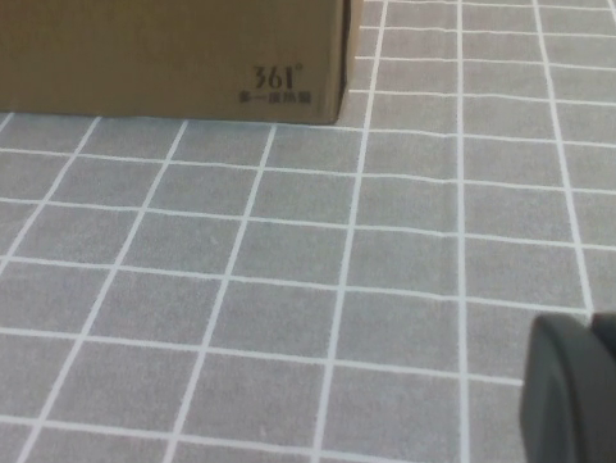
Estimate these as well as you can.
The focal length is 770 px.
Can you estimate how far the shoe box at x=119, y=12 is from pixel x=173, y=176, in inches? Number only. 3.2
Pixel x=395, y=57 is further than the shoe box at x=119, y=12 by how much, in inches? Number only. 3.8
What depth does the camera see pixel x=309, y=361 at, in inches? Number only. 11.2
